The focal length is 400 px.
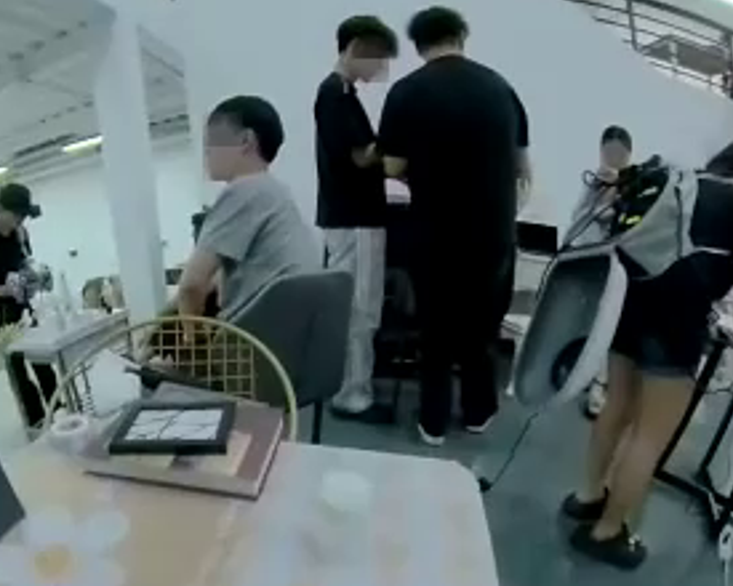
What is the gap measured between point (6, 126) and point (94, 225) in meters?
1.556

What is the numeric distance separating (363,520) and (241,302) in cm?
82.2

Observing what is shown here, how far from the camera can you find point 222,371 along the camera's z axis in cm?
89.6

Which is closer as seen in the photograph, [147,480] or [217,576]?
[217,576]

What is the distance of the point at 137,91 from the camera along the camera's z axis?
7.492ft

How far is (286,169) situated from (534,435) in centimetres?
232.6

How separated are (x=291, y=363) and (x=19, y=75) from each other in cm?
343.9

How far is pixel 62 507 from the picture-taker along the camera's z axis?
31.0 cm

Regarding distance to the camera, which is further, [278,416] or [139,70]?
[139,70]

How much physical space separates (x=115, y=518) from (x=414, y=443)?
5.750 ft

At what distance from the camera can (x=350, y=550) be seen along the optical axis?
1.102 feet

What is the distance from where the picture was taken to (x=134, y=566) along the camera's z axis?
0.260m

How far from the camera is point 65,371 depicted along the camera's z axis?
5.115 feet

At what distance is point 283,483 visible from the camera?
16.67 inches

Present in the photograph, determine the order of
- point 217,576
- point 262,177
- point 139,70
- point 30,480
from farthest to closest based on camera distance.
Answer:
point 139,70 → point 262,177 → point 30,480 → point 217,576

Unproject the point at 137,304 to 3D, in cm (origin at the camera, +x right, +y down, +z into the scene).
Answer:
(-145.6, 1.2, 238.4)

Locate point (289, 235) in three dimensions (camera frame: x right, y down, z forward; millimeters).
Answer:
(-201, -160, 1139)

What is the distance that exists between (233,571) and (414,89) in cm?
178.1

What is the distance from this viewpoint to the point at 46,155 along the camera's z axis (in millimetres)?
4084

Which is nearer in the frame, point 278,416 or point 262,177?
point 278,416

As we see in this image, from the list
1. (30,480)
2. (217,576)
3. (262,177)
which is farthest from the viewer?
(262,177)

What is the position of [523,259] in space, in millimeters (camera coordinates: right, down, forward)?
(1086, -253, 3075)

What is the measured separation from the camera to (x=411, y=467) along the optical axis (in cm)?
48.7
